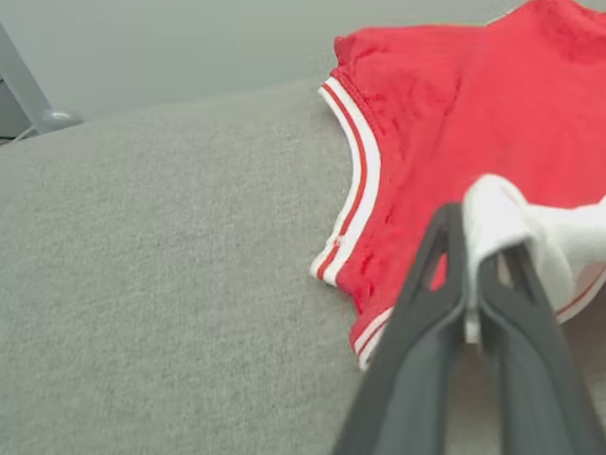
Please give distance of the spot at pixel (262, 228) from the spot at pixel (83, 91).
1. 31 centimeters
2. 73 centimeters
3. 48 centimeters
3
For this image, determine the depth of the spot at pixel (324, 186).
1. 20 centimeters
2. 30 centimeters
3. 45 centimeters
2
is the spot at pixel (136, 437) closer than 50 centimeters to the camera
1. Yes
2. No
1
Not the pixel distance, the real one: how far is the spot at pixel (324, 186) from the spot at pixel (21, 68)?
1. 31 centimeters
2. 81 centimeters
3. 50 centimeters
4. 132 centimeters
3
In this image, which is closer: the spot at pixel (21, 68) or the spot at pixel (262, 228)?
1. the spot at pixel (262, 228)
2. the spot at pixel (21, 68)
1
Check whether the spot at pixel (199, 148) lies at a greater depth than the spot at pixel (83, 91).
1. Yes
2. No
2
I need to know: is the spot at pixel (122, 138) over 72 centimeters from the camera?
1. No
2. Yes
1
